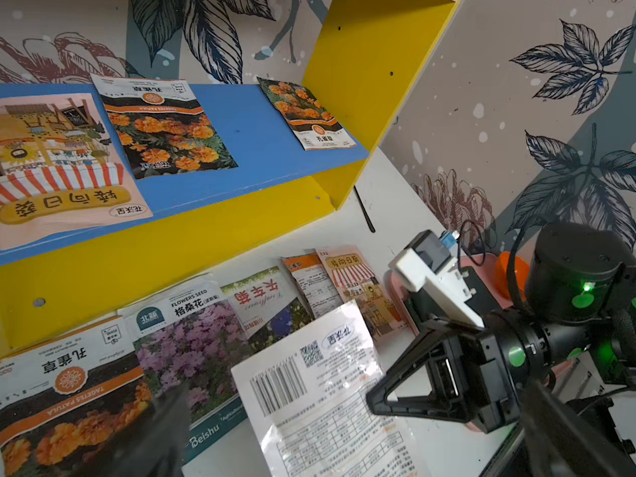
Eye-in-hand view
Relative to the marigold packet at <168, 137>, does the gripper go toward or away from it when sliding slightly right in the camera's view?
away from
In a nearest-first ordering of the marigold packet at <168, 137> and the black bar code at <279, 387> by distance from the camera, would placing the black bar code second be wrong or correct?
wrong
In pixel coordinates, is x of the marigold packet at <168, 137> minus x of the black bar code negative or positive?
negative
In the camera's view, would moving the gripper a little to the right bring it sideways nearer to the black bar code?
no
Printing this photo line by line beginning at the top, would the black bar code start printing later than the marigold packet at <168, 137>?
yes
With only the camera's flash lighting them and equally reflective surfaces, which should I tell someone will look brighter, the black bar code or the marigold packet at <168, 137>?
the black bar code
